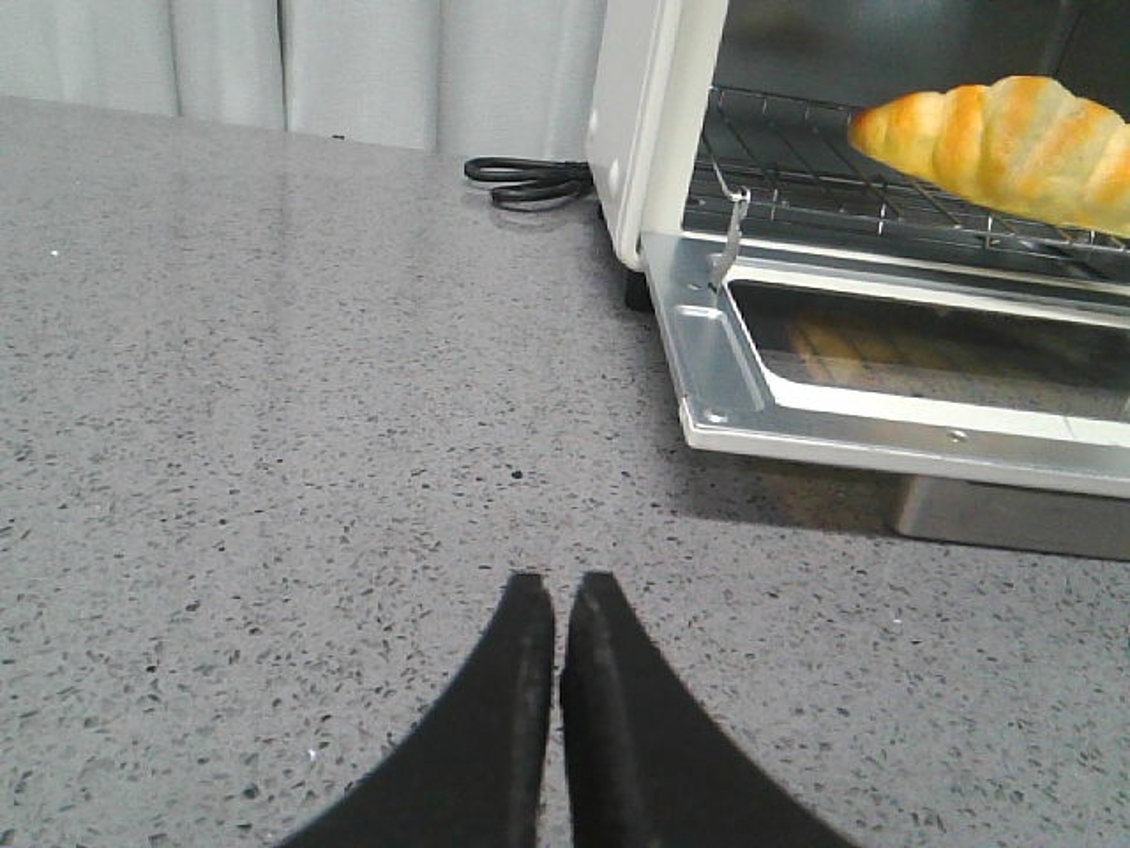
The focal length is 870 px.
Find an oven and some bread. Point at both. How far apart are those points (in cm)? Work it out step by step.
Oven: pixel (638, 126), depth ≈ 36.2 cm
Bread: pixel (1017, 145), depth ≈ 33.9 cm
Difference in the image plane ≈ 14.5 cm
Depth difference = 36.2 − 33.9 = 2.3 cm
Total distance = √(difference in the image plane² + depth difference²) = √(14.5² + 2.3²) = 14.7 cm
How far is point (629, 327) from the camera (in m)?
0.392
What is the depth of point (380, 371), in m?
0.323
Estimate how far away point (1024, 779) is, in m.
0.196
